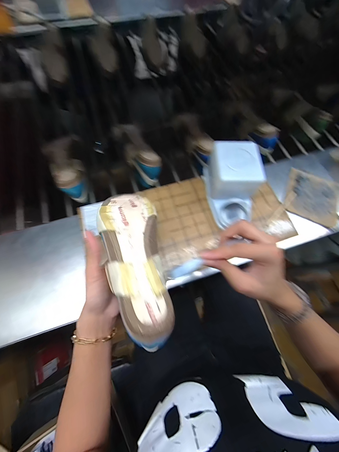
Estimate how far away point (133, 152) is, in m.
0.477
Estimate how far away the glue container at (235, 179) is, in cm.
41.1
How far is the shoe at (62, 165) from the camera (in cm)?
49.5
